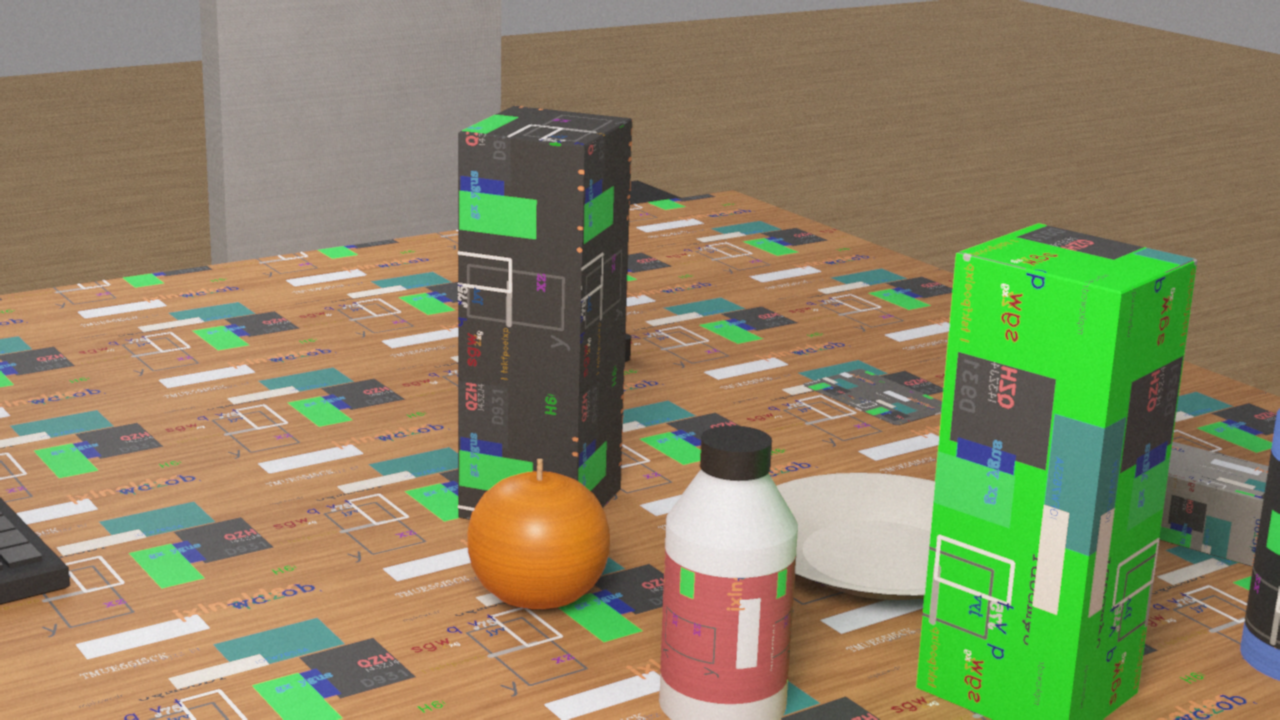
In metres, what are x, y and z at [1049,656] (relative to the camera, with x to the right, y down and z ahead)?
(0.173, 0.125, 0.796)

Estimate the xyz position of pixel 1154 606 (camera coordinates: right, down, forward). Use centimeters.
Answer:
(25.5, 12.2, 93.3)

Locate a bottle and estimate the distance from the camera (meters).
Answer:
[728,586], 0.781 meters

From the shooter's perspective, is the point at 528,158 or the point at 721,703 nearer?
the point at 721,703

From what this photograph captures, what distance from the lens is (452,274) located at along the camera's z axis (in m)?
1.418

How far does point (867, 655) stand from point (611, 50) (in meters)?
5.088

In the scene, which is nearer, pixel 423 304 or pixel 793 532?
pixel 793 532

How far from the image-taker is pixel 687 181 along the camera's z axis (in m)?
4.317

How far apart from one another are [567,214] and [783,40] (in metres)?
5.292

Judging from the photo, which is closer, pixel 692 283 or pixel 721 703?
pixel 721 703

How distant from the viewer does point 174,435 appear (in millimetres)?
1101

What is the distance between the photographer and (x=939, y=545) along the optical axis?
820 mm

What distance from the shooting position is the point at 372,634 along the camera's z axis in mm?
880

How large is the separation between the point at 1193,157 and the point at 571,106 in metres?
1.614

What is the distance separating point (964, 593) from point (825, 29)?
18.599 ft

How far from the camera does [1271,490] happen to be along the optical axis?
0.855m

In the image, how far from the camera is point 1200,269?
3.776m

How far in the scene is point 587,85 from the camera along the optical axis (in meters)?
5.317
